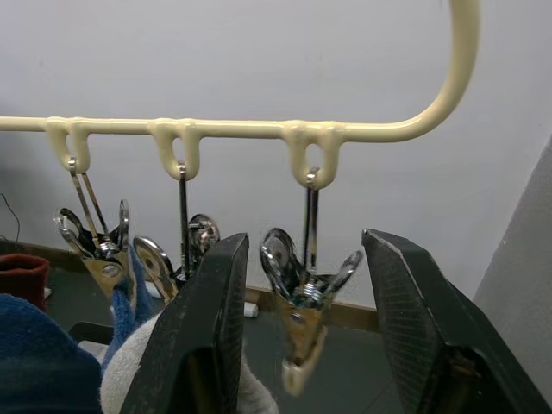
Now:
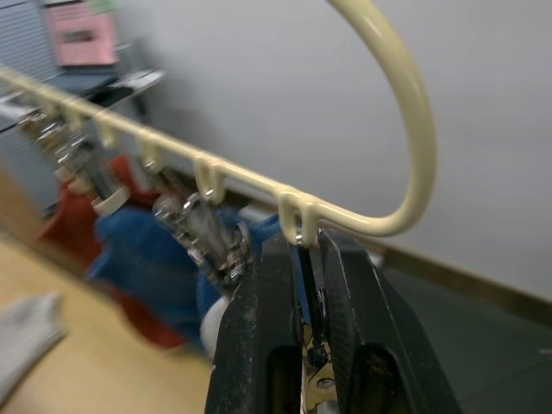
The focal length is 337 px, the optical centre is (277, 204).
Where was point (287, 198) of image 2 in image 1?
moved
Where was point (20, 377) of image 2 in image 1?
out of view
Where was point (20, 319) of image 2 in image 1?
out of view
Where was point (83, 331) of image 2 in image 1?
out of view
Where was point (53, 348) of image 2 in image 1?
out of view
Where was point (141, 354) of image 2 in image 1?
out of view
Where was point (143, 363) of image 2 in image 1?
out of view
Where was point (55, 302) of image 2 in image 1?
out of view
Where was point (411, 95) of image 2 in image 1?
moved
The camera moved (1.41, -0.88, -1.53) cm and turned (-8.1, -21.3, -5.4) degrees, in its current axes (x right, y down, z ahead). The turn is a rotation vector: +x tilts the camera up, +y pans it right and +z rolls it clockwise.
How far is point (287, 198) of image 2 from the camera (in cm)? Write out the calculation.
Match in image 1: it moved, so can't triangulate
Depth ≈ 9.1 cm
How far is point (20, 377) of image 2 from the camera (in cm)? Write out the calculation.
Match in image 1: out of view, so can't triangulate
Depth ≈ 34.1 cm
